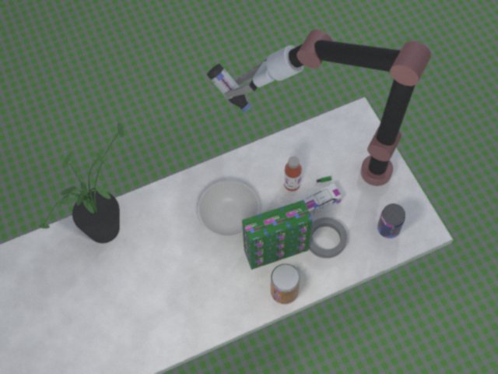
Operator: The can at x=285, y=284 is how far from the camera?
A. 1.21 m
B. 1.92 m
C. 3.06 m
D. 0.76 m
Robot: B
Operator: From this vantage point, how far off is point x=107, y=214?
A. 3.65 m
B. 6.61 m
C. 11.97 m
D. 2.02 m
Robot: D
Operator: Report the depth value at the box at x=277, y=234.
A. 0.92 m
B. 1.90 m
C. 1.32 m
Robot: B
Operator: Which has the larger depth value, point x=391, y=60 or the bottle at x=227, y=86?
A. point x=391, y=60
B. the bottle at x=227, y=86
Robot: B
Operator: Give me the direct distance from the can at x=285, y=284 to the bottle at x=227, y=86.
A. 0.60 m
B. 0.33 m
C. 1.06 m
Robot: A
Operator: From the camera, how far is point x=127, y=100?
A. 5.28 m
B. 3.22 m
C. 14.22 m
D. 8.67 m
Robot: B
